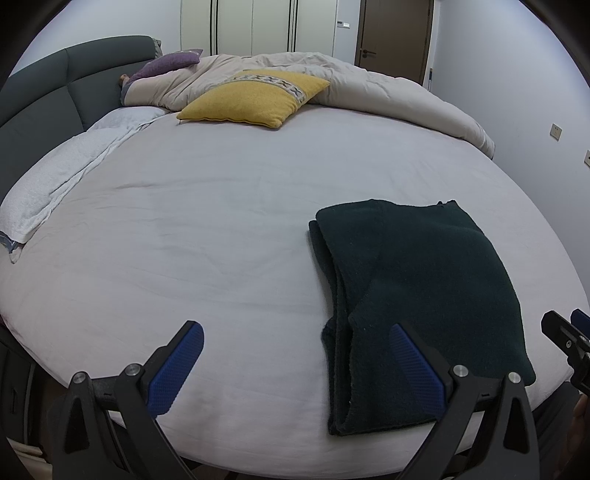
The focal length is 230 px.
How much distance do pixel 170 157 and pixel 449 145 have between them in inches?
33.56

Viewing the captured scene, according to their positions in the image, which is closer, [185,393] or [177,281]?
[185,393]

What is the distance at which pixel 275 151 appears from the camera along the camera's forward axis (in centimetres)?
42.5

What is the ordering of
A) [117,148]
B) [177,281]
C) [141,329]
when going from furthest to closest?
[117,148] > [177,281] > [141,329]

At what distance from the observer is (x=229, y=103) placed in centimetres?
53.2

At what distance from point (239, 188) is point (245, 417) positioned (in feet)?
0.980

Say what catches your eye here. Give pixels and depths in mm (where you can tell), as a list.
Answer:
- white bed sheet (207, 228): 266 mm
- grey headboard (44, 95)
- dark green knitted garment (417, 295): 170 mm
- purple pillow (166, 66)
- yellow cushion (254, 97): 519 mm
- bunched beige duvet (387, 95): 641 mm

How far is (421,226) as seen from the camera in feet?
0.741

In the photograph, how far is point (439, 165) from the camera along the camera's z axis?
1.477 ft

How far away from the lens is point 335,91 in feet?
2.252

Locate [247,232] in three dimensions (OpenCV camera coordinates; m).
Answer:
(-0.057, -0.025, 0.264)

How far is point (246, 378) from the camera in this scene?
6.13 inches

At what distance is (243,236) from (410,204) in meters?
0.264

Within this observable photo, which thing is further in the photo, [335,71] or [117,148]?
[335,71]

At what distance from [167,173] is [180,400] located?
0.390 meters

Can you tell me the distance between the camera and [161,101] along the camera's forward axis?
0.726 meters

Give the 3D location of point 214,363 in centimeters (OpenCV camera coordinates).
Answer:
(-6.7, 9.1, 16.2)

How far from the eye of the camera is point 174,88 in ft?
2.317
